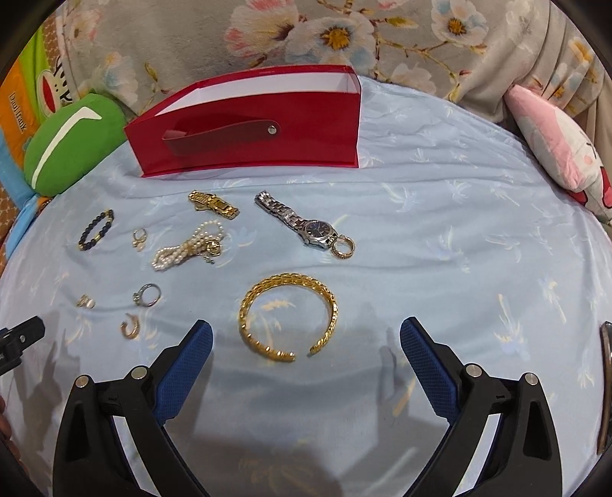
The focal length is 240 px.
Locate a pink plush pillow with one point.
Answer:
[554,142]

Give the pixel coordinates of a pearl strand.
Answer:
[188,244]

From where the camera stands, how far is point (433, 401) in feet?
0.23

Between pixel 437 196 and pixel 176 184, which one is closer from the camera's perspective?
pixel 437 196

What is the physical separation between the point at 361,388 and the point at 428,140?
38.3 centimetres

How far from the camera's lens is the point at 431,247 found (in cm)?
17.5

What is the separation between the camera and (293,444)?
93 millimetres

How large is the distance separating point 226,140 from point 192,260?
0.15 meters

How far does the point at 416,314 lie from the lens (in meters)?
0.14

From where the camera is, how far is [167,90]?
433mm

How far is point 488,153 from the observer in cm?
32.5

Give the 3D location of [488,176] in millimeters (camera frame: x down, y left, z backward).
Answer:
(-120, -270, -263)

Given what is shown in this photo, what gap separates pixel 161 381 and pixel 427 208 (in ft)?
0.79

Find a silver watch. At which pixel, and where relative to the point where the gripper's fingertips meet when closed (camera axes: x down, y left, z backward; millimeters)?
(306, 223), offset (-64, 2, -61)

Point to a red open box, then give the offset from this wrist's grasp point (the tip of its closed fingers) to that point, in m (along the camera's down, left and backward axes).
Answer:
[248,126], offset (-0.181, 0.067, -0.100)

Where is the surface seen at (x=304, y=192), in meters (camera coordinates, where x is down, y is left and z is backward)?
(-0.062, 0.003, -0.223)

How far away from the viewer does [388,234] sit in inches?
7.32

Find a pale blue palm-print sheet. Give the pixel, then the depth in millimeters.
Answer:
(440, 237), 182 millimeters

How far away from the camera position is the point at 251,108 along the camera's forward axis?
0.711 feet

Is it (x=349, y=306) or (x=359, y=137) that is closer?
(x=349, y=306)

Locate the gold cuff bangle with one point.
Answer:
(288, 315)

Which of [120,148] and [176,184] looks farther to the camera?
[120,148]

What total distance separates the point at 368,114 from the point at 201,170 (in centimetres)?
32.0
